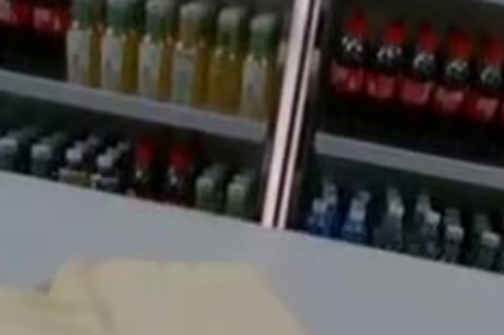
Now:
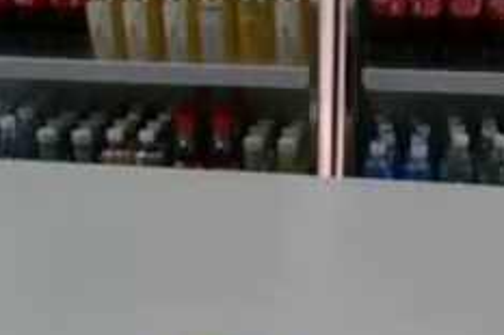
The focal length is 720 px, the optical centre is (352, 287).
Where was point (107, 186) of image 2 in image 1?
[80, 207]
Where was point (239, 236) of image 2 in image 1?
[193, 266]
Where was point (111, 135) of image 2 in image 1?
[70, 155]
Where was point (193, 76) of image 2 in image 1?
[157, 114]
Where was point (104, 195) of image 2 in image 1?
[78, 214]
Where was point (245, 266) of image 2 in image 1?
[196, 292]
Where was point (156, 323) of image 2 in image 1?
[119, 326]
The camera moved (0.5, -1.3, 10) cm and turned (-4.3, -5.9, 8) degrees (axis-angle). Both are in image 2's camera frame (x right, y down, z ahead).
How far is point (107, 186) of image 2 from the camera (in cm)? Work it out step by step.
Match in image 1: (80, 207)
Lens distortion: small
With the camera's turn undone = (80, 207) rotated by (4.3, 5.9, -8) degrees = (148, 188)
Parallax in x = 148 - 107 = 41 px
Pixels from centre = 148 - 352 = -204 px
Depth = (focal length * move right - pixels from centre * move ahead) / parallax = (720 * 0.5 - (-204) * 10) / 41 = (360 - (-2040)) / 41 = 2400 / 41 = 58.5 cm
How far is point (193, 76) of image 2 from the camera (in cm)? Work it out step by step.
Match in image 1: (157, 114)
Lens distortion: small
With the camera's turn undone = (157, 114) rotated by (4.3, 5.9, -8) degrees = (206, 85)
Parallax in x = 206 - 193 = 13 px
Pixels from centre = 206 - 352 = -146 px
Depth = (focal length * move right - pixels from centre * move ahead) / parallax = (720 * 0.5 - (-146) * 10) / 13 = (360 - (-1460)) / 13 = 1820 / 13 = 140.0 cm
